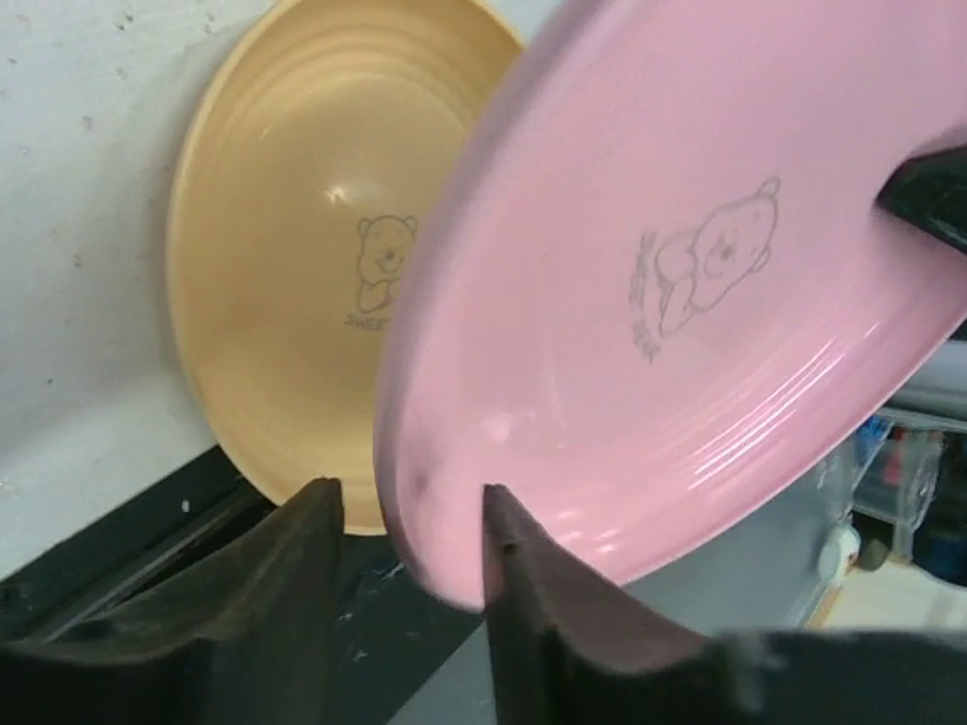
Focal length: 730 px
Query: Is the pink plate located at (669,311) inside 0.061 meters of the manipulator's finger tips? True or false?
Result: False
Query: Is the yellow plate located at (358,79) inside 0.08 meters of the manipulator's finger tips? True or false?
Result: False
